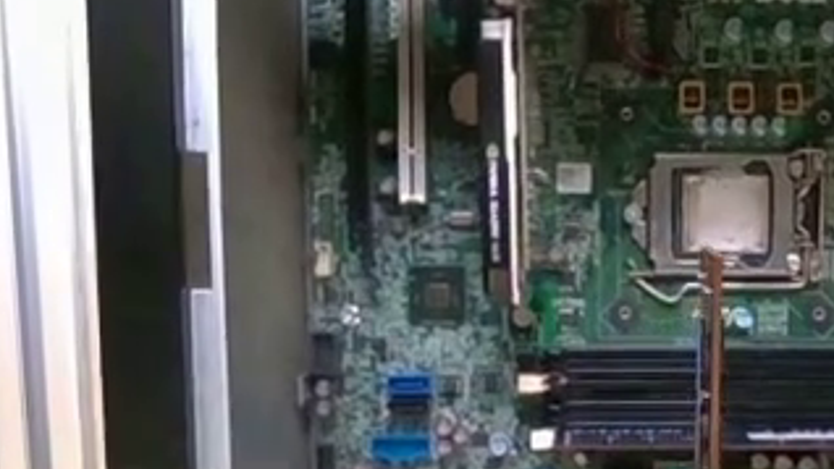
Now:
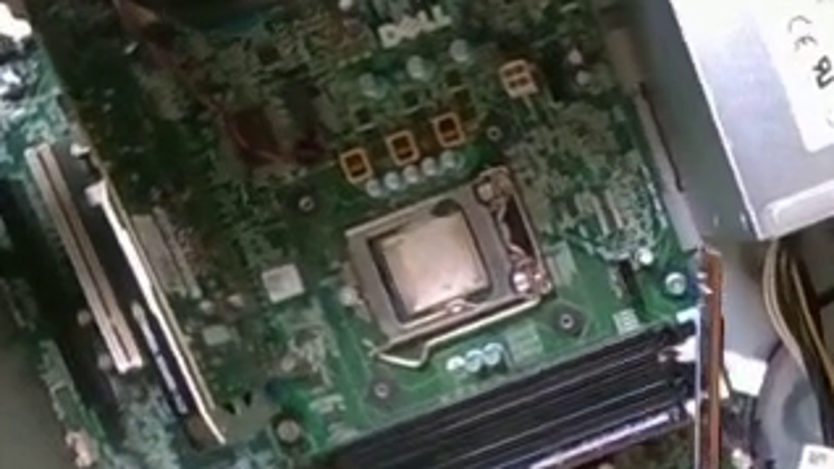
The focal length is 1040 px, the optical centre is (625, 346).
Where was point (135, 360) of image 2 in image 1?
[417, 195]
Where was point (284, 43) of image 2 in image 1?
out of view
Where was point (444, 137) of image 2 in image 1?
[783, 103]
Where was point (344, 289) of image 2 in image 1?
[630, 206]
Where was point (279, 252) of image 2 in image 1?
[582, 149]
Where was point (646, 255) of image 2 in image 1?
out of view
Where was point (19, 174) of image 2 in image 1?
out of view
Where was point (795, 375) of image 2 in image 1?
out of view
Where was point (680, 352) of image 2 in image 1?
out of view
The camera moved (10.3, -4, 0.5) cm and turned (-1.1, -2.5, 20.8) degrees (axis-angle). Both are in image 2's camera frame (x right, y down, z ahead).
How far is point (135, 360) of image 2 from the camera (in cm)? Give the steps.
Match in image 1: (417, 195)
Lens distortion: small
Without the rotation = (417, 195) rotated by (1.1, 2.5, -20.8) degrees = (419, 252)
Parallax in x = 419 - 135 = 284 px
Pixels from centre = 419 - 625 = -206 px
Depth = (focal length * move right - pixels from centre * move ahead) / parallax = (1040 * 10.3 - (-206) * 0.5) / 284 = (10712 - (-103)) / 284 = 10815 / 284 = 38.1 cm
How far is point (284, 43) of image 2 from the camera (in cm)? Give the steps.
Match in image 1: out of view, so can't triangulate
Depth: about 38.0 cm
